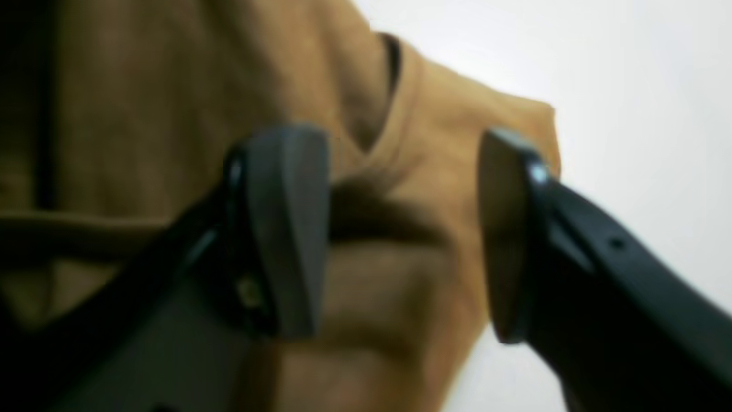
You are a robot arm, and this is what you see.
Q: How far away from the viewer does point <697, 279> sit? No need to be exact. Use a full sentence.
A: Measured from the camera, point <697, 279> is 21 centimeters away.
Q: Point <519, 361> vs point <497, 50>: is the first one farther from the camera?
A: no
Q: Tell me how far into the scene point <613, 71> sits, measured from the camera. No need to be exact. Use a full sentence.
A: The camera sees point <613, 71> at a depth of 26 centimeters.
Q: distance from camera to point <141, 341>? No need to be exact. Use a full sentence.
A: The depth of point <141, 341> is 6 centimeters.
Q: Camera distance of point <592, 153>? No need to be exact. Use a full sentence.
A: In this image, the depth of point <592, 153> is roughly 23 centimeters.
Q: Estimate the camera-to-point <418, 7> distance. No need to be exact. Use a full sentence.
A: Looking through the camera, point <418, 7> is about 26 centimeters away.
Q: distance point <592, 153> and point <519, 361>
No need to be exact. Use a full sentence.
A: The 3D distance between point <592, 153> and point <519, 361> comes to 11 centimeters.
